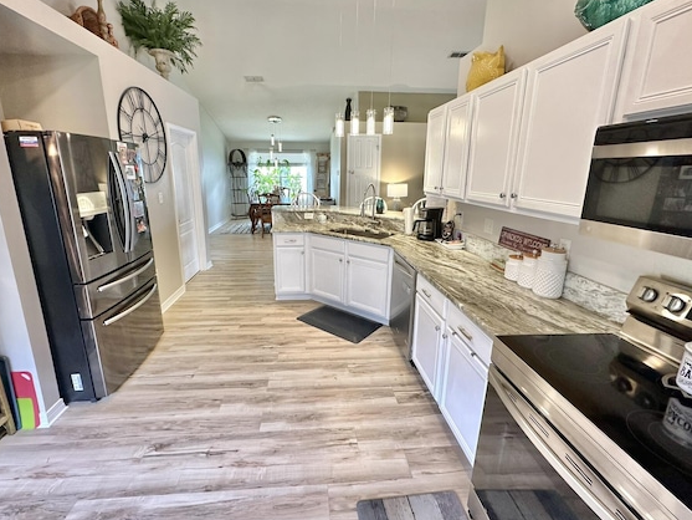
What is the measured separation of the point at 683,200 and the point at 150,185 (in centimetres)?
381

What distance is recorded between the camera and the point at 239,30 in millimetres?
4347

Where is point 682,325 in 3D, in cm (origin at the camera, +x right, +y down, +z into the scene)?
(116, 22, 116)

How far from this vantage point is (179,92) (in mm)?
3785

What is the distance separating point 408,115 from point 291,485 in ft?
23.0

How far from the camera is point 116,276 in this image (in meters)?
2.19

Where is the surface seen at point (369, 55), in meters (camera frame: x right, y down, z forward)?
(0.37, -3.33, 5.06)

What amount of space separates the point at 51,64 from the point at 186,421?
2801 mm

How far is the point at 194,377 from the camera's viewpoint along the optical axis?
2.41m

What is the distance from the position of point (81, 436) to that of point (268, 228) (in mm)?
6859

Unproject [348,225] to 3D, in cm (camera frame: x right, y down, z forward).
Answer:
(2, -44, 398)

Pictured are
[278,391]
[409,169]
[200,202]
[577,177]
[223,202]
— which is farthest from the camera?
[223,202]

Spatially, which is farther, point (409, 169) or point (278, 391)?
point (409, 169)

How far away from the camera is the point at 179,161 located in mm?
4099

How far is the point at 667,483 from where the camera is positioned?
0.71 m

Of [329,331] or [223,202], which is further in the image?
[223,202]

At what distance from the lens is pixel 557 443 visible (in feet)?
3.22

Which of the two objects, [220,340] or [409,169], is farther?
[409,169]

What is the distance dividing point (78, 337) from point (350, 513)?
1911 mm

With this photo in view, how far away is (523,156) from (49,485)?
2911 millimetres

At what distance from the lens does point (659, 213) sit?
988 millimetres

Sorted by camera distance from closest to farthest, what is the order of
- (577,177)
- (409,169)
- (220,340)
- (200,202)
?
(577,177), (220,340), (200,202), (409,169)

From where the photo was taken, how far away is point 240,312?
3.52 m
